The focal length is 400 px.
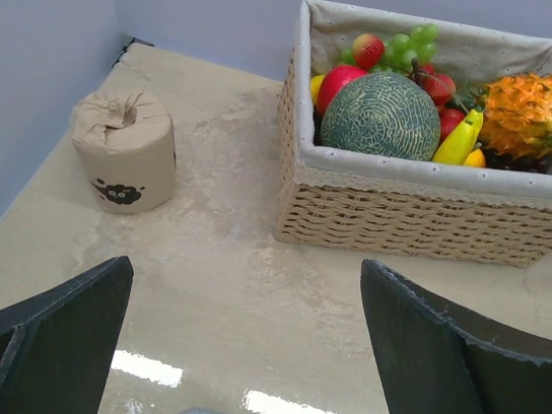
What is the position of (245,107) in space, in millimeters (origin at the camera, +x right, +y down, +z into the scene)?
(-49, -157, 619)

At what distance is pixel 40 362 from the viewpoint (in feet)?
0.288

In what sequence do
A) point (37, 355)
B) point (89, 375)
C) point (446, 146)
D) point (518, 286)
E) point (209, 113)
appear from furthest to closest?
point (209, 113), point (518, 286), point (446, 146), point (89, 375), point (37, 355)

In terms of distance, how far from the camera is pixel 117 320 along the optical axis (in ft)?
0.442

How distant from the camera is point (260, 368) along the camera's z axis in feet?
1.353

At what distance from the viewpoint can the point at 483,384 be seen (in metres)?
0.069

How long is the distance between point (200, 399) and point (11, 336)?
1.149ft

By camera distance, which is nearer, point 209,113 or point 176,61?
point 209,113

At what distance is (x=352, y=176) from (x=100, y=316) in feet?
0.941

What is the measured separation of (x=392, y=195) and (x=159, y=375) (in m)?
0.296

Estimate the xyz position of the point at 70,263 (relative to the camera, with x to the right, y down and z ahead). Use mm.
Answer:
(-233, 64, 441)

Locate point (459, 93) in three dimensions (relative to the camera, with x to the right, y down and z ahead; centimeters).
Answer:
(24.7, -15.3, 53.7)

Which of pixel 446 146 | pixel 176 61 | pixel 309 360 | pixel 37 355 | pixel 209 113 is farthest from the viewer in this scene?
pixel 176 61

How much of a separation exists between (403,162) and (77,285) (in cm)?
30.6

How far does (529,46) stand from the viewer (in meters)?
0.514

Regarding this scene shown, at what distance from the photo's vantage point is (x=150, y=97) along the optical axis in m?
0.446

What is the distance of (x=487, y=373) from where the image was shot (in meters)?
0.067

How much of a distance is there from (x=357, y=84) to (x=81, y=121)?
0.282 metres

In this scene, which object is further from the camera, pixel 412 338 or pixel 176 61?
pixel 176 61

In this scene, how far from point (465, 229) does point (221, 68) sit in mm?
452

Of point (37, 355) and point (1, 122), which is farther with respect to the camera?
point (1, 122)

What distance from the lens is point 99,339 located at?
0.120 metres

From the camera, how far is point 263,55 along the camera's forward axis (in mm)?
647
